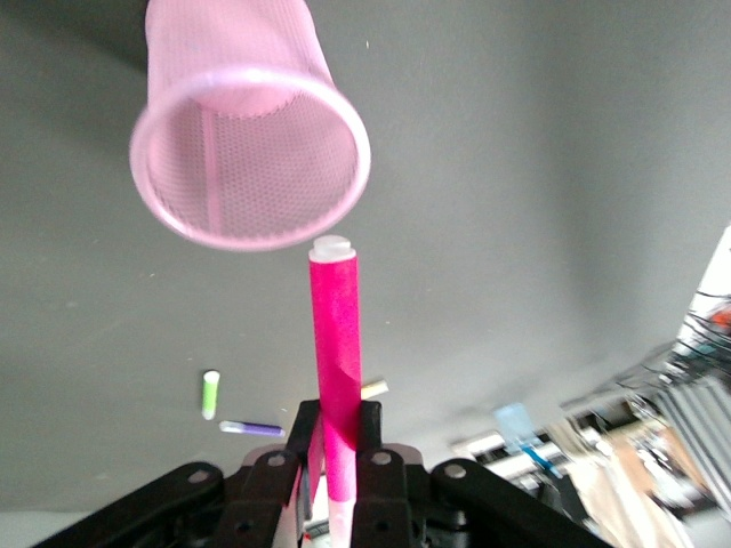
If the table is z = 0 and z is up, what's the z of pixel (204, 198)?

8 centimeters

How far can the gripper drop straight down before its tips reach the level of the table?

19 centimeters

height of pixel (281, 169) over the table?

5 centimeters

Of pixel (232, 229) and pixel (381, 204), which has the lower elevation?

pixel (381, 204)

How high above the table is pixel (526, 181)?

0 centimeters

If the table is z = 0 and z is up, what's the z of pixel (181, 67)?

8 centimeters

